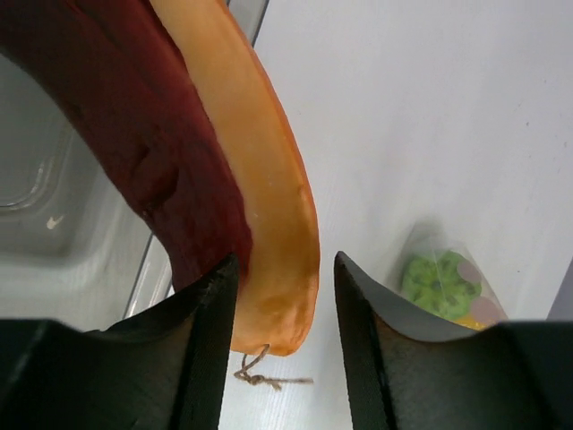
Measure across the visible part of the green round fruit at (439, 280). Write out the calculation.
True size ~ 7.4 cm
Opposite edges: (409, 261), (471, 300)
Size in pixels = sqrt((471 - 409)**2 + (300 - 261)**2) = 73 px
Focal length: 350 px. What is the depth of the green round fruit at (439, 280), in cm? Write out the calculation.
Distance from the camera = focal length * true size / size in pixels = 350 * 7.4 / 73 = 35.5 cm
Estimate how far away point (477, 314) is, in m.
0.330
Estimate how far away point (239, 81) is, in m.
0.122
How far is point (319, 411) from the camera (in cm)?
40.6
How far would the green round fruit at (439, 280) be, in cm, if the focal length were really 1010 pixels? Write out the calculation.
Distance from the camera = focal length * true size / size in pixels = 1010 * 7.4 / 73 = 102.4 cm
